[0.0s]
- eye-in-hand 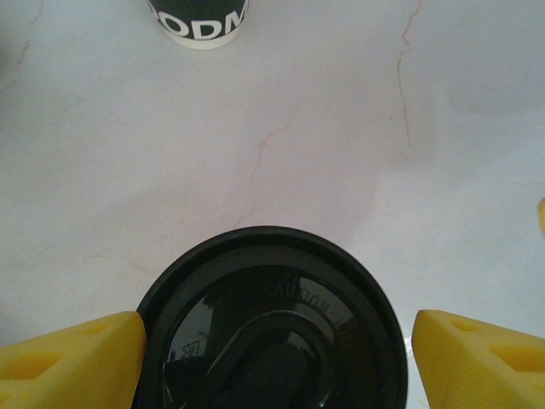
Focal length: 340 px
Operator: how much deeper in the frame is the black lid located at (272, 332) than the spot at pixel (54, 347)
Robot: Approx. 0.026 metres.
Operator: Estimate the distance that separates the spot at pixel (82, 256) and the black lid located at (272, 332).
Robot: Approx. 0.146 metres.
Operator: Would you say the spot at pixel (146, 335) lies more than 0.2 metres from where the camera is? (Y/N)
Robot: N.
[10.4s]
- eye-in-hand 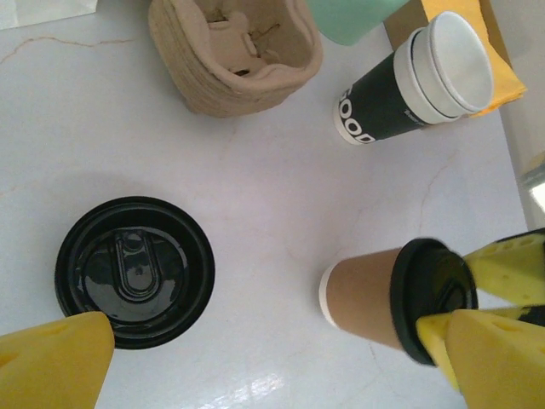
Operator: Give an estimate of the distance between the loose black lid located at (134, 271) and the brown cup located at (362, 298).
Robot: Approx. 0.162 metres.
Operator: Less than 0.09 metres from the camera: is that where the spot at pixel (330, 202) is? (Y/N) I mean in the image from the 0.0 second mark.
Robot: N.
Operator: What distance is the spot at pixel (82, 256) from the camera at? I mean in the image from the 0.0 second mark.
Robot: Approx. 0.193 metres.
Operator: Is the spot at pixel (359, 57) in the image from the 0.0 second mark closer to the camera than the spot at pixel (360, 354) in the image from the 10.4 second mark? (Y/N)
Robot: Y.
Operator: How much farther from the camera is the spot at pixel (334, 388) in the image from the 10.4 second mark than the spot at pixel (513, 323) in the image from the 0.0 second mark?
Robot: 0.095 metres.
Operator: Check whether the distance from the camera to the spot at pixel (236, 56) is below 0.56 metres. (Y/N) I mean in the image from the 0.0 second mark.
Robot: Y.
